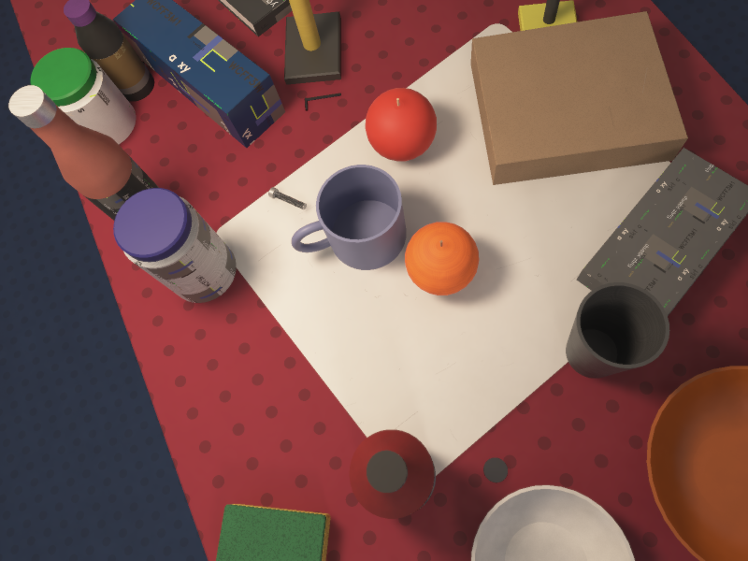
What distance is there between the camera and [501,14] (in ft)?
2.439

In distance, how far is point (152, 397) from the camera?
24.72 inches

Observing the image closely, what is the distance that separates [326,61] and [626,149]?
0.367 m

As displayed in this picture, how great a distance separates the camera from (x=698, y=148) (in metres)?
0.653

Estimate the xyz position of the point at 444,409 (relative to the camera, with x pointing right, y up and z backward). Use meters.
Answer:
(0.070, -0.129, -0.588)

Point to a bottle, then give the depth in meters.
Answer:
[109,50], 0.682 meters

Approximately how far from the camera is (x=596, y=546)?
524mm

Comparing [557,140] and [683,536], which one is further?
[557,140]

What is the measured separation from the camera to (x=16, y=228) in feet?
5.279

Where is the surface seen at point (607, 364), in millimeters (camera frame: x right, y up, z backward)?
(190, -68, -481)

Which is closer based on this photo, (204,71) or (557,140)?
(557,140)

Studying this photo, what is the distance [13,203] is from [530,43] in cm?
152.5

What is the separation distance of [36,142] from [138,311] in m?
1.325

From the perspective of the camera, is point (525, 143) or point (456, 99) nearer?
point (525, 143)

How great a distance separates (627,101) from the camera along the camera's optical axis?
0.628 metres

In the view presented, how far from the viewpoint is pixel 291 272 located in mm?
656

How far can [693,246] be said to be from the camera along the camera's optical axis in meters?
0.582

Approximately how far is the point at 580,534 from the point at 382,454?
223 mm

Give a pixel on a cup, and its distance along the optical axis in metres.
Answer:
(616,330), 0.571 metres
